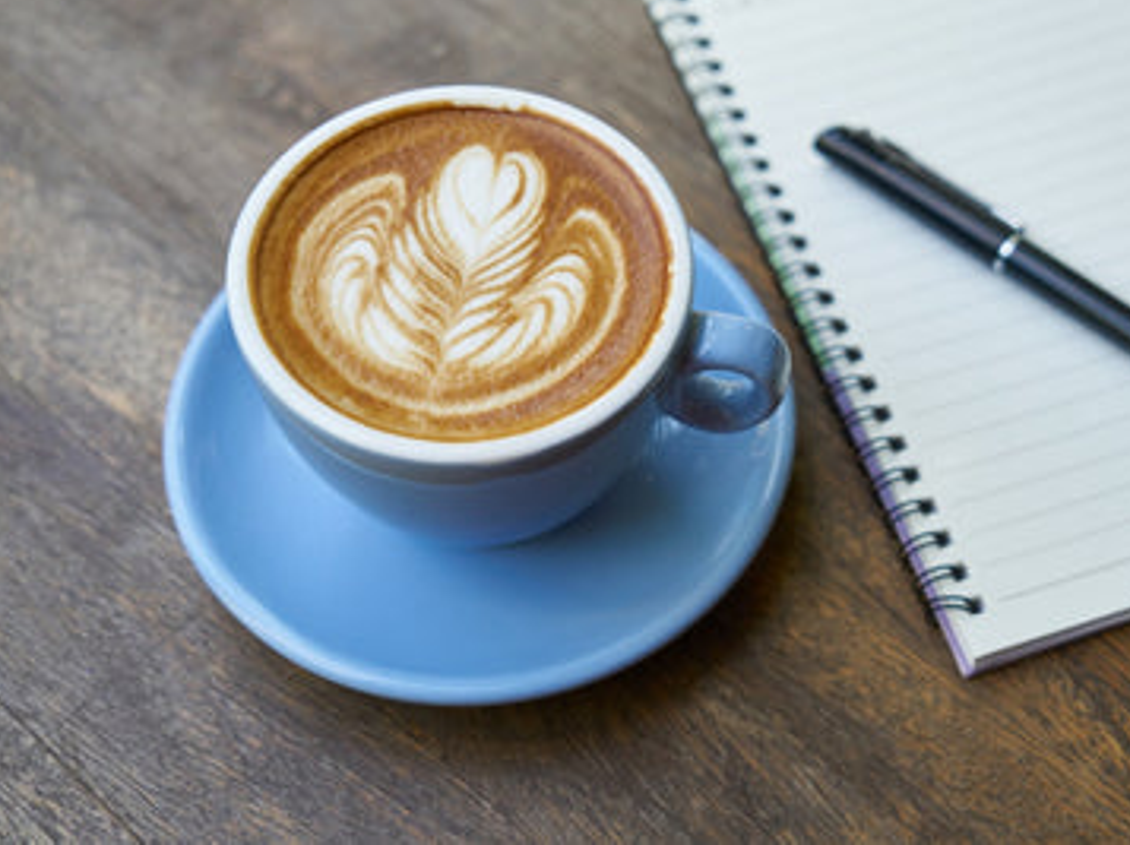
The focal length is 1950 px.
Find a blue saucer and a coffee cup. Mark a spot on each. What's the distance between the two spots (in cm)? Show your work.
Blue saucer: pixel (457, 590), depth ≈ 41.0 cm
Coffee cup: pixel (482, 314), depth ≈ 38.9 cm
Offset across the image ≈ 5.9 cm
Depth offset = 41.0 - 38.9 = 2.1 cm
Total distance = √(offset across the image² + depth offset²) = √(5.9² + 2.1²) = 6.3 cm
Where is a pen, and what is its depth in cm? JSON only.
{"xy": [1061, 286], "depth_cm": 45.9}
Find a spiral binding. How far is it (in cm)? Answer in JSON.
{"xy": [811, 308], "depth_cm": 46.1}
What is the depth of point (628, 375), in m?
0.379
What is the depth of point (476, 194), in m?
0.400
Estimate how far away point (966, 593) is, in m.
0.425
